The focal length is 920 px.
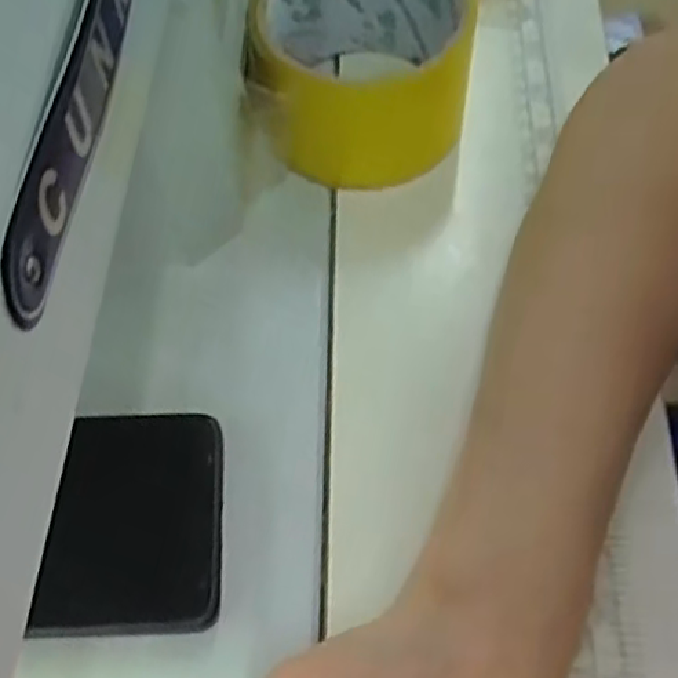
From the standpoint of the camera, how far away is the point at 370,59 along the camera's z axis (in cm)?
42.6

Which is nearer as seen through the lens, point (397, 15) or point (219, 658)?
point (219, 658)

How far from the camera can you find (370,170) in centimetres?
37.6

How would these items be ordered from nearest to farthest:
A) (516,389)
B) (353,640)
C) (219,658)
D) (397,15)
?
(353,640) < (219,658) < (516,389) < (397,15)

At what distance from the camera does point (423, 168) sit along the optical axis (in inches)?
15.36

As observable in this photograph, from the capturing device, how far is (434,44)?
39.8 centimetres

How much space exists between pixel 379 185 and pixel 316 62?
0.074 m

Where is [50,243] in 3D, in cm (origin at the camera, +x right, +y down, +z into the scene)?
(-4.8, -1.6, 15.4)

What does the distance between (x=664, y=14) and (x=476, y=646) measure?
61.7 centimetres

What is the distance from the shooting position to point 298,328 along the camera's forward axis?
1.122ft

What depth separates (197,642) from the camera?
28.7cm

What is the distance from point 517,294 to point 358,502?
97mm

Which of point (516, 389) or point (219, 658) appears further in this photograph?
point (516, 389)

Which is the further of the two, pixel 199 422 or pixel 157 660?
pixel 199 422

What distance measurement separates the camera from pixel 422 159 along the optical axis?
38.3 centimetres

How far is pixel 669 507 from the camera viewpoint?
309 millimetres

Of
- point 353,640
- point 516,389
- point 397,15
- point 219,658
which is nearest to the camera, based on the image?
point 353,640

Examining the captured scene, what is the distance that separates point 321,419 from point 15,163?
0.196 m

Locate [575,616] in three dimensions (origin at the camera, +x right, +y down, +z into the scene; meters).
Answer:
(0.068, 0.080, 0.263)

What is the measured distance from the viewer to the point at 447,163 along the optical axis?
1.247 feet

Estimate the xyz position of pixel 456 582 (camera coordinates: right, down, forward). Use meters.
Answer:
(0.034, 0.070, 0.261)

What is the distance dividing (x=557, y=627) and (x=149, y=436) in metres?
0.149

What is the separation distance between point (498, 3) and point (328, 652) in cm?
29.8
